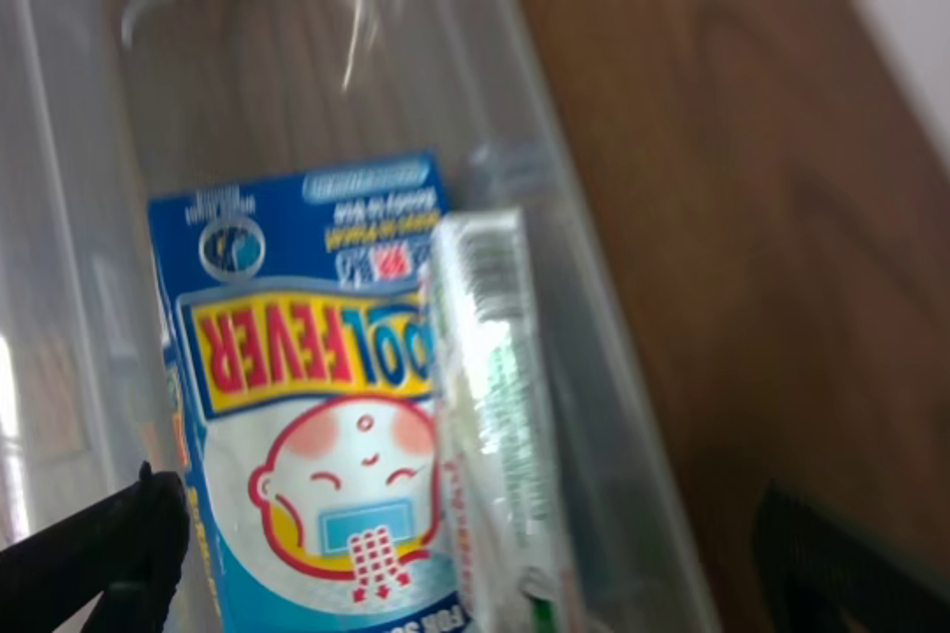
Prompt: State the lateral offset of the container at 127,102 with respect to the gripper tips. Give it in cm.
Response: From here, 13.5 cm to the left.

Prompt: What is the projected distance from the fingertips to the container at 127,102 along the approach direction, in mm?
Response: The container at 127,102: 164 mm.

